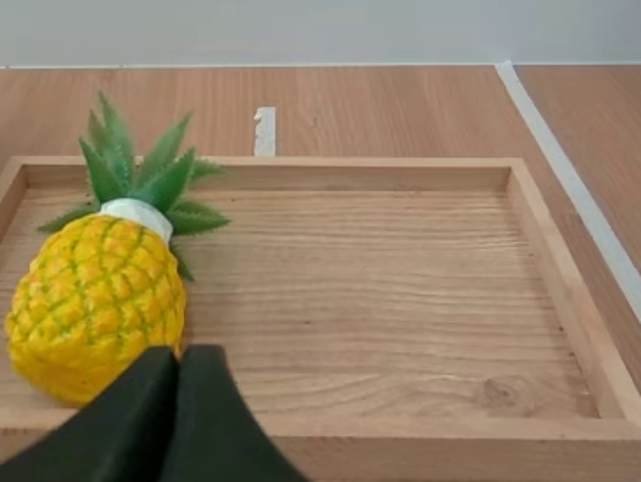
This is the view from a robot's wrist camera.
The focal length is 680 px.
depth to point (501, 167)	34.1 cm
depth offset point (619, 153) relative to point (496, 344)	12.0 cm
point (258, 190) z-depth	34.3 cm
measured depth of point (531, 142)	40.0 cm
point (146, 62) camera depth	46.0 cm
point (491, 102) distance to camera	43.5 cm
